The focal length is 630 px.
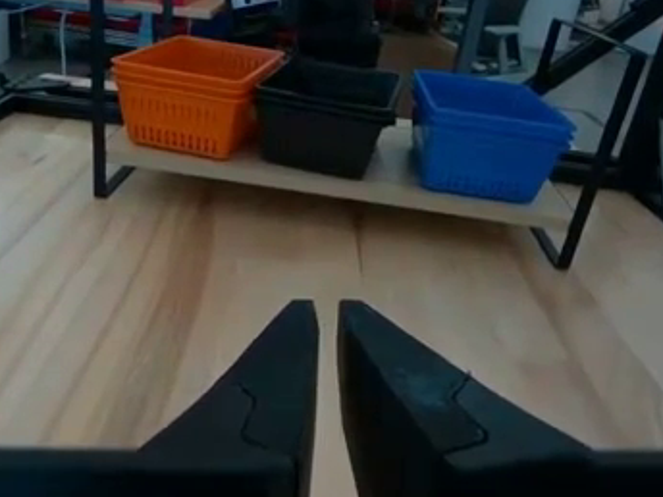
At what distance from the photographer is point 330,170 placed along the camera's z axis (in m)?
0.528

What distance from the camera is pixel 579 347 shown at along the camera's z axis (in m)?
0.441

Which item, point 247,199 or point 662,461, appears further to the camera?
point 247,199

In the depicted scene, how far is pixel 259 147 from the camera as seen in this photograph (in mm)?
551

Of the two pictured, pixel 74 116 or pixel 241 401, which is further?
pixel 74 116

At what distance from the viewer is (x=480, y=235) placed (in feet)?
1.912

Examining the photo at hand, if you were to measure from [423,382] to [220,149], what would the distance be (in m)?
0.465

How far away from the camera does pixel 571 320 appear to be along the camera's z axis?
18.65 inches

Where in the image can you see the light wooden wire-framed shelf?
(295,178)

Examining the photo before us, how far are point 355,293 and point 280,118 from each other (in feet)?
0.513

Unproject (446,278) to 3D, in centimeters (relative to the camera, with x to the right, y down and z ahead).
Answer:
(8.9, 2.3, 50.0)

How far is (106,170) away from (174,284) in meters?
0.202

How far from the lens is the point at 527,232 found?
605 mm

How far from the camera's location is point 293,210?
566 millimetres

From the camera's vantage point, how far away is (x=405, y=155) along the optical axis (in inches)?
24.04

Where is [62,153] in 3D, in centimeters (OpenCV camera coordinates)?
(-27.0, -9.6, 60.3)

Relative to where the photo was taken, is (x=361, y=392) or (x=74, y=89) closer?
(x=361, y=392)

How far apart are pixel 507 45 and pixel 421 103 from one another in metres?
3.586
